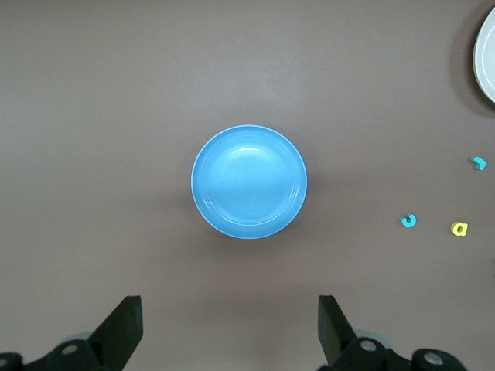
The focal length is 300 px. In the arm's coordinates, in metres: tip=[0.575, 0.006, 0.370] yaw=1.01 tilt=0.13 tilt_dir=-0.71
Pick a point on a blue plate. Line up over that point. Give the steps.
Blue plate: at (249, 182)
Going straight down, the gripper lands at: (247, 179)
Gap right in the image ≈ 0.003 m
Gap up in the image ≈ -0.004 m
Image right, in the arm's axes = (cos(yaw), sin(yaw)) = (cos(1.01), sin(1.01)) = (0.532, 0.847)
Image up, in the arm's axes = (-sin(yaw), cos(yaw)) = (-0.847, 0.532)
Move = gap right * image right + gap up * image up = 0.003 * (0.532, 0.847) + (-0.004) * (-0.847, 0.532) = (0.005, 0.000) m
New position = tip + move = (0.575, 0.006) + (0.005, 0.000) = (0.580, 0.006) m
Distance to move = sqrt(0.005^2 + 0.000^2) = 0.005 m
Lined up already (within 0.02 m)? 0.005 < 0.02, so yes
